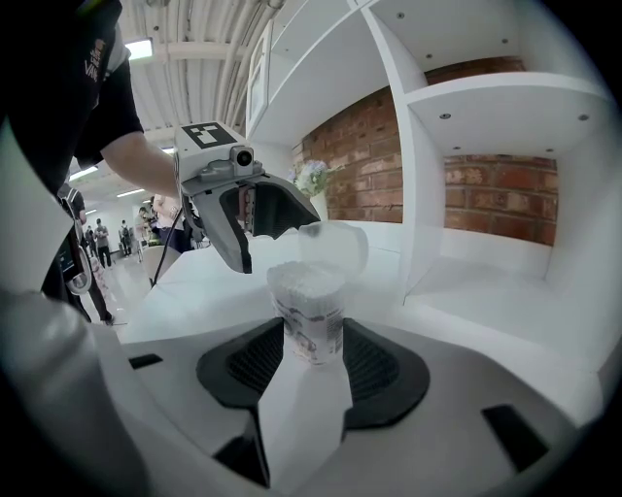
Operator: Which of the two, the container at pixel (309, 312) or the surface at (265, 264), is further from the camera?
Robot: Farther: the surface at (265, 264)
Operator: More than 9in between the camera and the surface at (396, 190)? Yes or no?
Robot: Yes.
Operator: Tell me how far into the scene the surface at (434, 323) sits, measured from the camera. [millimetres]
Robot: About 130mm from the camera.
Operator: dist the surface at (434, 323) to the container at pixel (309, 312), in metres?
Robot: About 0.158m.
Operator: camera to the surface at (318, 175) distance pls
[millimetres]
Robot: About 470mm from the camera.
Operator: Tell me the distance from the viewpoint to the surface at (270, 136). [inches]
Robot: I'd say 23.6in.
